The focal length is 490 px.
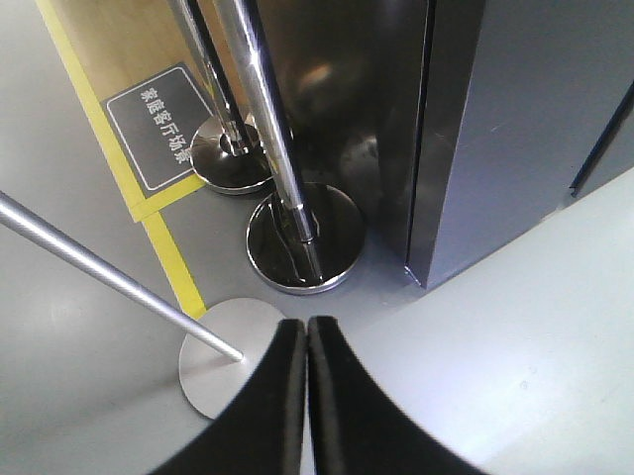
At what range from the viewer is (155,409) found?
3.709 ft

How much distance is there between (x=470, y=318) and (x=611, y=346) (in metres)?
0.282

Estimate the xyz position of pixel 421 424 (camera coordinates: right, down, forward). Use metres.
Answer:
(0.241, 0.423, 1.012)

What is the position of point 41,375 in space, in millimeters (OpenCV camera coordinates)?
(-648, 387, 1214)

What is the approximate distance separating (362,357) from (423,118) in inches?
24.80

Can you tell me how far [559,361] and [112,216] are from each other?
45.99 inches

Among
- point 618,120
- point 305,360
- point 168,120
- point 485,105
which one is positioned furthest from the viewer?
point 168,120

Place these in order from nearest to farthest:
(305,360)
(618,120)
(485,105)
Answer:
(305,360)
(485,105)
(618,120)

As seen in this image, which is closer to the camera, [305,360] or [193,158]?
[305,360]

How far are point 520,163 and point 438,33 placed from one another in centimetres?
36.4

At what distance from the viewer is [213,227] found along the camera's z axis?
51.72 inches

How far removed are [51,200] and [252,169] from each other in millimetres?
616

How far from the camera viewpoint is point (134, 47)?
65.86 inches

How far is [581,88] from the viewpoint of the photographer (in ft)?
2.309

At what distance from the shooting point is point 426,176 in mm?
746

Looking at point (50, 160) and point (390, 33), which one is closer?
point (390, 33)

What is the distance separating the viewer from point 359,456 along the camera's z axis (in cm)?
7.6

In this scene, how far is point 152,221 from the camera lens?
135.5 centimetres

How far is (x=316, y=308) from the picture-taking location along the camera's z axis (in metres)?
1.169

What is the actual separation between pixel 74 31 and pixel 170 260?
1031mm

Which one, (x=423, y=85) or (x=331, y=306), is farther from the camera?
(x=331, y=306)

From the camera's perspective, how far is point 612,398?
978 millimetres

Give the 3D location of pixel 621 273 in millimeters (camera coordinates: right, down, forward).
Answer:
(704, 122, 1093)
